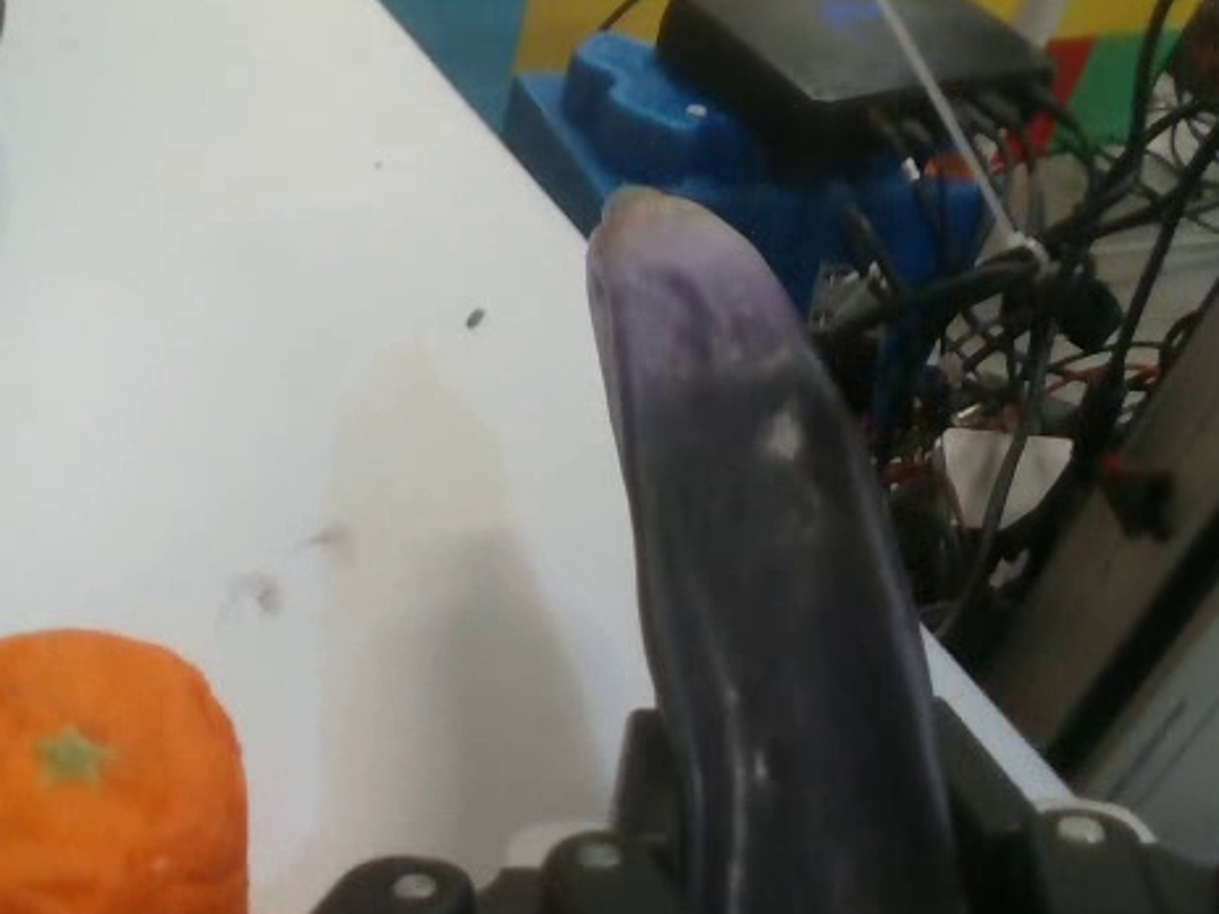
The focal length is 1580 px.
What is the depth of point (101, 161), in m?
0.39
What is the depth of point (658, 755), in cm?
17.3
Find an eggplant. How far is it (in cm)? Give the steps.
Position in the image: (776, 689)
Edges: (644, 640), (908, 593)
Size in pixels = √((908 − 644)² + (640 − 593)²) = 268 px
Real size ≈ 2.9 cm
Distance = focal length × real size / size in pixels = 1580 × 2.9 / 268 = 17.1 cm
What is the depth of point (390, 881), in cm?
14.1
